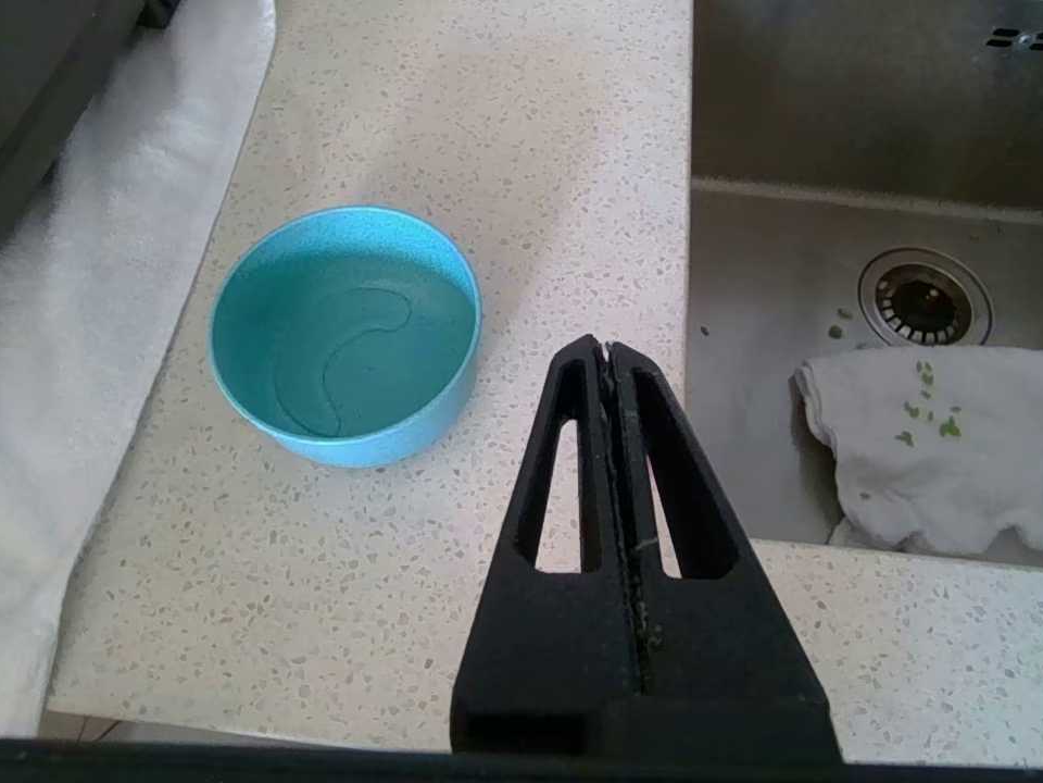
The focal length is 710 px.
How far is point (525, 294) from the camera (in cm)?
36.3
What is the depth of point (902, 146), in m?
0.62
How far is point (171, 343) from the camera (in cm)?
34.8
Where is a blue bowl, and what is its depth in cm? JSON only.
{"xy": [347, 332], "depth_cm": 34.2}
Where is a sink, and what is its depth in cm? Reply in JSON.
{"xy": [926, 132], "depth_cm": 60.7}
